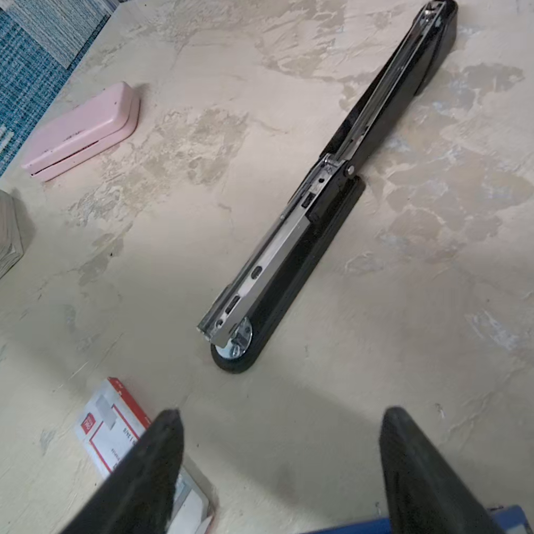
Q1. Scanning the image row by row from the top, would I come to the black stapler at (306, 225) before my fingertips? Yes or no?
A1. Yes.

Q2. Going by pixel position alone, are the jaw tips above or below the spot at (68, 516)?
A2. Above.

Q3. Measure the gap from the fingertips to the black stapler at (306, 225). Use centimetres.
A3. 15.0 cm.

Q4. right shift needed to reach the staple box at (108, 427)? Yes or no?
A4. No.

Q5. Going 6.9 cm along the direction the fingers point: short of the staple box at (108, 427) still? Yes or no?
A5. Yes.

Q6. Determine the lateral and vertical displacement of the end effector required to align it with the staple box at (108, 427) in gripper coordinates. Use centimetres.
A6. Left: 11.6 cm, down: 13.7 cm.

